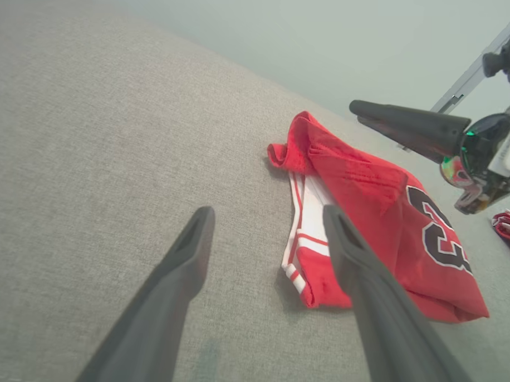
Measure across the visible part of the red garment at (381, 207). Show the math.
Real size ≈ 25.3 cm
Edge pixels: (293, 120), (487, 313)
Apparent size = √((487 − 293)² + (313 − 120)²) = 274 px
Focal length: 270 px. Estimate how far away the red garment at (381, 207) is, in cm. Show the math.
Depth = focal length × real size / apparent size = 270 × 25.3 / 274 = 24.9 cm
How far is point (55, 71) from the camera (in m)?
0.216
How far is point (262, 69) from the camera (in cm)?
76.7
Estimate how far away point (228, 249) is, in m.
0.191
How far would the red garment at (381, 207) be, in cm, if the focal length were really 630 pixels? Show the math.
Depth = focal length × real size / apparent size = 630 × 25.3 / 274 = 58.2 cm
